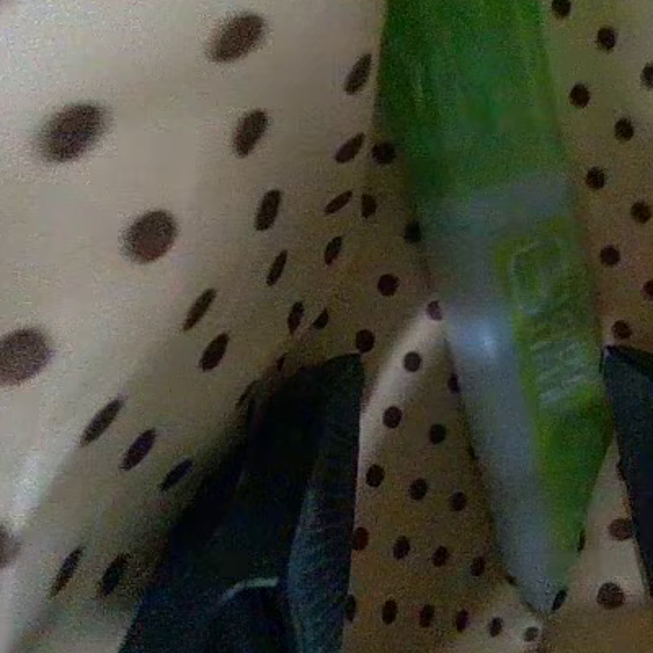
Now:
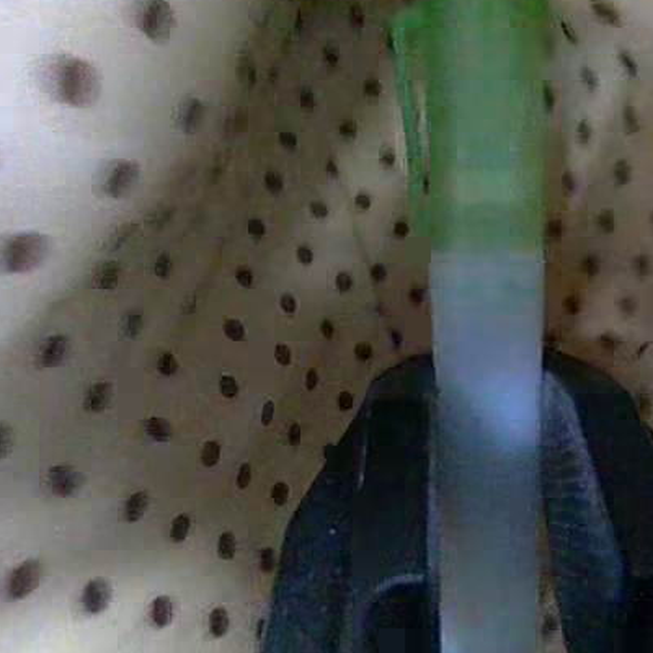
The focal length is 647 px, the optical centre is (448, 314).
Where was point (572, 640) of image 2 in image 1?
on the gripper
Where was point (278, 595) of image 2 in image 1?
on the gripper
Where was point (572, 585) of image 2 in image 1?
on the gripper
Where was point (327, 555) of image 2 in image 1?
on the gripper
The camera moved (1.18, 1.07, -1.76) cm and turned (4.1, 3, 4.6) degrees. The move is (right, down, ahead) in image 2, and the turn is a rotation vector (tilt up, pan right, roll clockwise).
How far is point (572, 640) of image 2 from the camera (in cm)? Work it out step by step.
Same point in image 1: it moves with the camera, so can't triangulate
Estimated depth ~ 7.1 cm
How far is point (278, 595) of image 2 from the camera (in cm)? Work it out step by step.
Same point in image 1: it moves with the camera, so can't triangulate
Estimated depth ~ 6.0 cm
